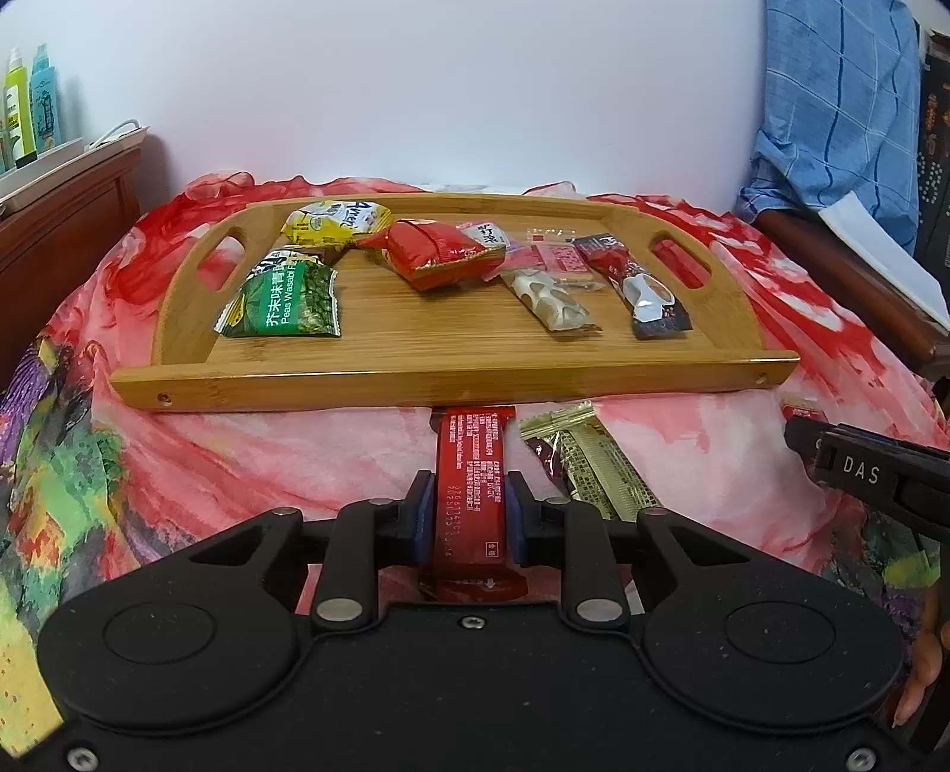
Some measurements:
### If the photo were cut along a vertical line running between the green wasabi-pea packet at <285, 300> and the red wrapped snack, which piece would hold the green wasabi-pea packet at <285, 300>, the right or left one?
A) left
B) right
A

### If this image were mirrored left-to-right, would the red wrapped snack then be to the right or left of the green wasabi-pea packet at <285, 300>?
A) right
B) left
B

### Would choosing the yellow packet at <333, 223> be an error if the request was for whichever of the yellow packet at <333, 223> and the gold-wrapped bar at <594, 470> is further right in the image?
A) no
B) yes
B

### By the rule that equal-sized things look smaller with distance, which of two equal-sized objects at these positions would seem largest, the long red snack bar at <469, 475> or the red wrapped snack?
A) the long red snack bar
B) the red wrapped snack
A

